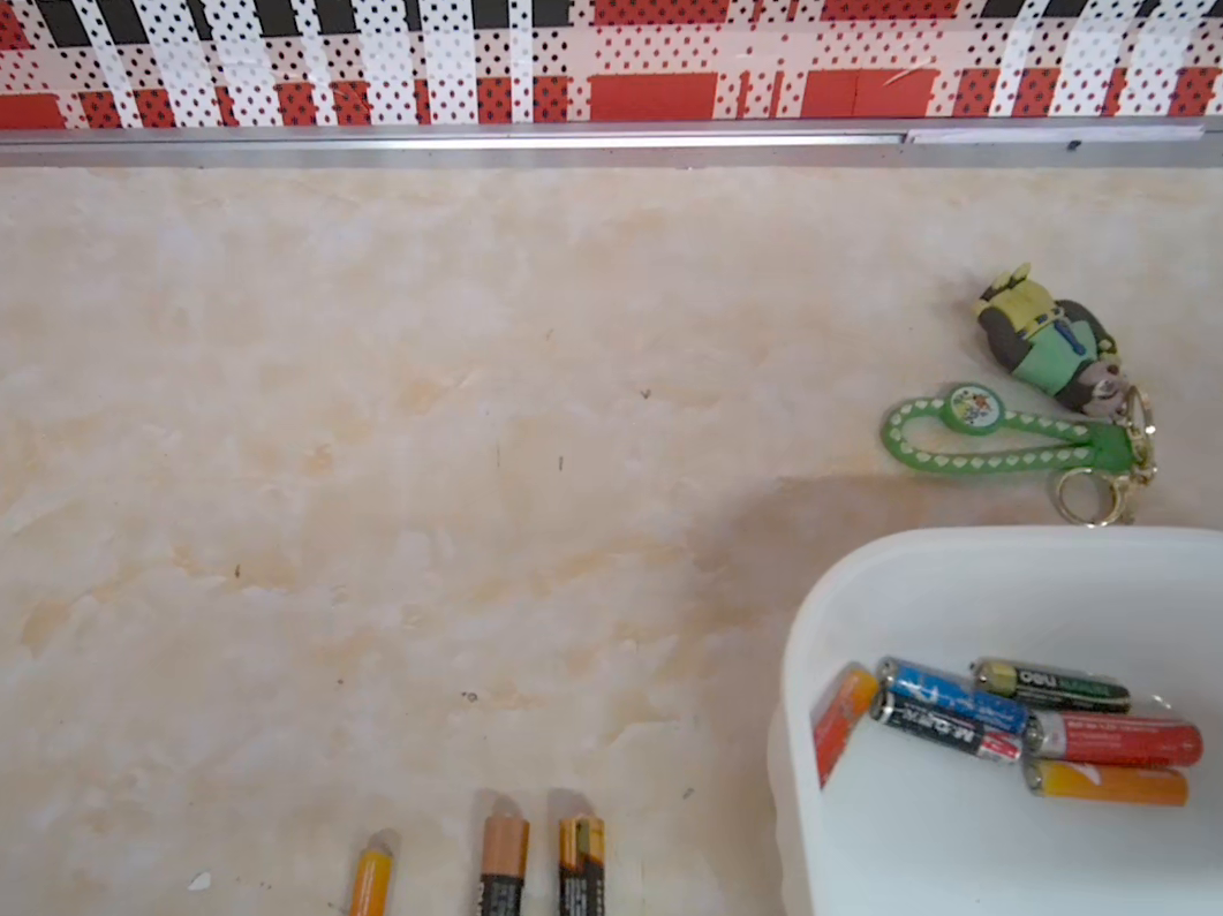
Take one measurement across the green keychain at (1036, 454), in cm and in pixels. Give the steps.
Actual span ≈ 9.6 cm
Edges: (891, 452), (1152, 456)
Span in pixels = sqrt((1152 - 891)^2 + (456 - 452)^2) = 261 px
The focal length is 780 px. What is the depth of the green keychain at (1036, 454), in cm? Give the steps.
Depth = focal length * actual span / span in pixels = 780 * 9.6 / 261 = 28.7 cm
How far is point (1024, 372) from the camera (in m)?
0.310
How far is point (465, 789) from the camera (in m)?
0.256
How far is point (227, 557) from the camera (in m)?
0.298
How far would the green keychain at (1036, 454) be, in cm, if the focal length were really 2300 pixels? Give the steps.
Depth = focal length * actual span / span in pixels = 2300 * 9.6 / 261 = 84.6 cm
